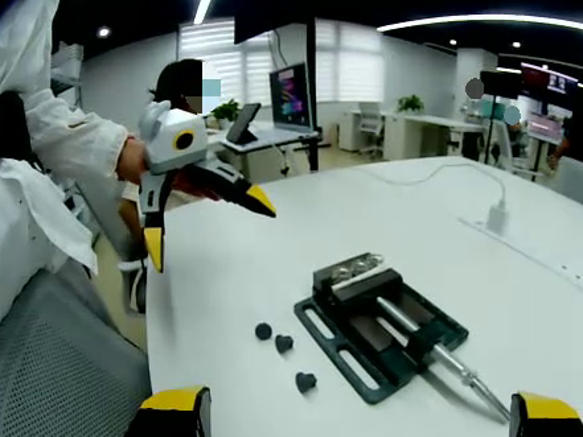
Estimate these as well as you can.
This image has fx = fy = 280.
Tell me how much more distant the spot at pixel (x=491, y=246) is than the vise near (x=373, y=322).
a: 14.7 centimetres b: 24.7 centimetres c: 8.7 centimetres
a
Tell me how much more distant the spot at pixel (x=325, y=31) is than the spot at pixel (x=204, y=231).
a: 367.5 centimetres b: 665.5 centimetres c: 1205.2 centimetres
a
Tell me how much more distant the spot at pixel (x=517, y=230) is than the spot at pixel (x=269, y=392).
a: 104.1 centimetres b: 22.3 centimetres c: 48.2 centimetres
b
